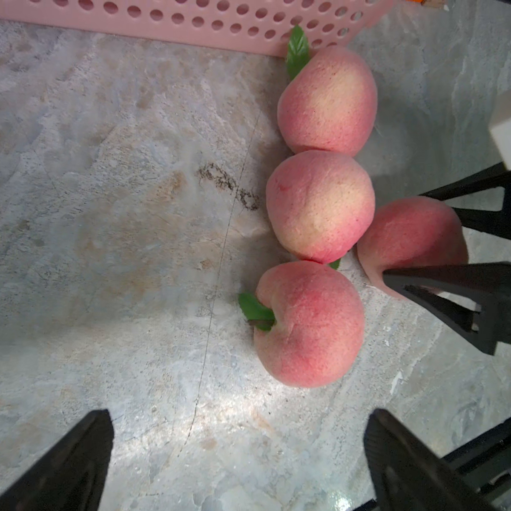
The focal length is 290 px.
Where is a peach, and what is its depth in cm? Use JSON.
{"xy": [319, 187], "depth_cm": 18.5}
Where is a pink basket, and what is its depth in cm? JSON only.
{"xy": [245, 25], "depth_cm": 21.8}
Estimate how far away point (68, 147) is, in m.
0.196
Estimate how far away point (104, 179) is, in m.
0.203
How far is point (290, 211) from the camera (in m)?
0.196
